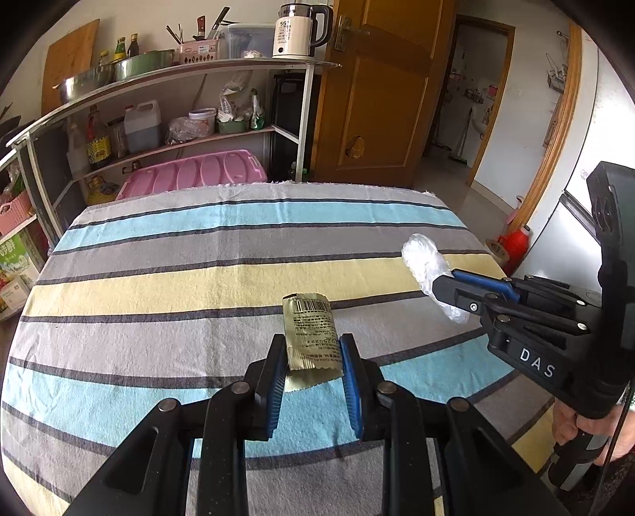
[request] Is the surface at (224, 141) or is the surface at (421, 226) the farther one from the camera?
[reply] The surface at (224, 141).
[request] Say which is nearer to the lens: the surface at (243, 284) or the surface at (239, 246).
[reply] The surface at (243, 284).
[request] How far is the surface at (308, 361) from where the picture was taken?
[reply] Approximately 10.3 cm.
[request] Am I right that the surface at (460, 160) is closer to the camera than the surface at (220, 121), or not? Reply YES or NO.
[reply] NO.
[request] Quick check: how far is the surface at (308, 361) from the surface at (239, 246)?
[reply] Approximately 14.6 cm.
